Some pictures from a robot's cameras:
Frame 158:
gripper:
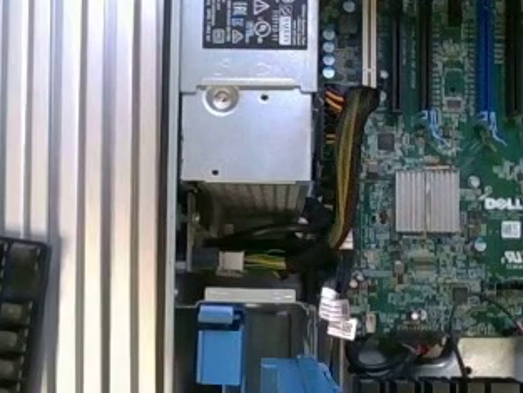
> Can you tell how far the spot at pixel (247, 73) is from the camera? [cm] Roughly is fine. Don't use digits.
thirty-two centimetres
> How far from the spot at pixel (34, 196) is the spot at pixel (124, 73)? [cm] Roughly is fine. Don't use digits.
eleven centimetres
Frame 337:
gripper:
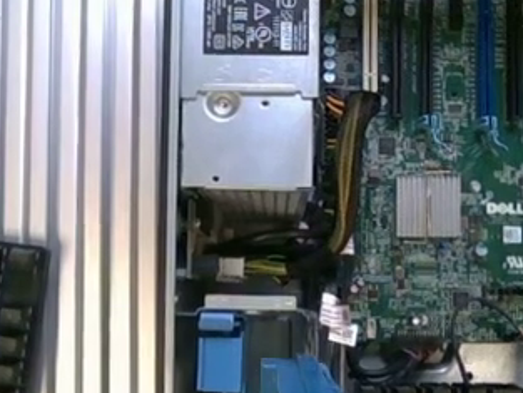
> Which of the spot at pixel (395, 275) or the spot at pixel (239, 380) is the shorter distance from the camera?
the spot at pixel (239, 380)
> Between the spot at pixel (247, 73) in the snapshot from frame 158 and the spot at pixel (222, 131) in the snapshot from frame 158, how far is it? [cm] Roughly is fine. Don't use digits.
three centimetres
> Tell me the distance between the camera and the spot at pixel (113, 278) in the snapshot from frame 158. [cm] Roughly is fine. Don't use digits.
forty-seven centimetres
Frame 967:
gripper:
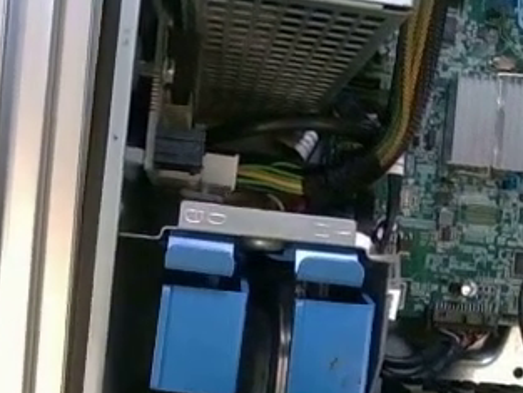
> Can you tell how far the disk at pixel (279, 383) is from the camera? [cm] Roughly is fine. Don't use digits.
seventeen centimetres
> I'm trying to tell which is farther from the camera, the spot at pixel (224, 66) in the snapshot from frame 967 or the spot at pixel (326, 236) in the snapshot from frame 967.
the spot at pixel (224, 66) in the snapshot from frame 967
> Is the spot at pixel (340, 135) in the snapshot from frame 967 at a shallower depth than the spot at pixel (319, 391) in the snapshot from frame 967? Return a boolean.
false
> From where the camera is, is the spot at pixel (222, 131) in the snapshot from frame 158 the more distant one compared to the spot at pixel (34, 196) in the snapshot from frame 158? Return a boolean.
false
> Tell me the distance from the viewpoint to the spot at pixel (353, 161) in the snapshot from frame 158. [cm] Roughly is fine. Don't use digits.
thirty-eight centimetres
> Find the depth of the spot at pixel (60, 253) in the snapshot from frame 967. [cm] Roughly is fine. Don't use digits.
thirty-one centimetres
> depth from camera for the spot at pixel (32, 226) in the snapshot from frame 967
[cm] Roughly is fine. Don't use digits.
thirty-one centimetres
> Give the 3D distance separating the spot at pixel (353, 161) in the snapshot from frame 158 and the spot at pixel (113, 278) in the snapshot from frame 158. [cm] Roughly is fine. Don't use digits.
twenty centimetres
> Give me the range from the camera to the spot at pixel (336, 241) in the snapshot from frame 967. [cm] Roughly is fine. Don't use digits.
sixteen centimetres
